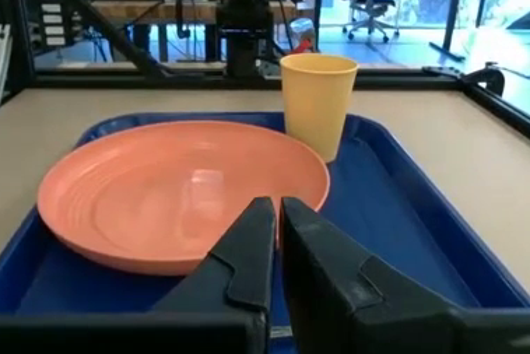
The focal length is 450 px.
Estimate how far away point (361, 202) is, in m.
0.446
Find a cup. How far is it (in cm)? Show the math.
Position in the image: (318, 74)
Opposite edges: (284, 97), (345, 111)
Apparent size = √((345 - 284)² + (111 - 97)²) = 63 px
True size ≈ 6.8 cm
Depth = focal length · true size / apparent size = 450 · 6.8 / 63 = 48.6 cm
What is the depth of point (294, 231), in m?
0.085
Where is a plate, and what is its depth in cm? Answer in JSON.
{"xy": [143, 196], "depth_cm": 43.9}
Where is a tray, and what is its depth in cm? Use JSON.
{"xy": [389, 209], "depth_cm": 43.4}
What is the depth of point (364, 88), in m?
0.790
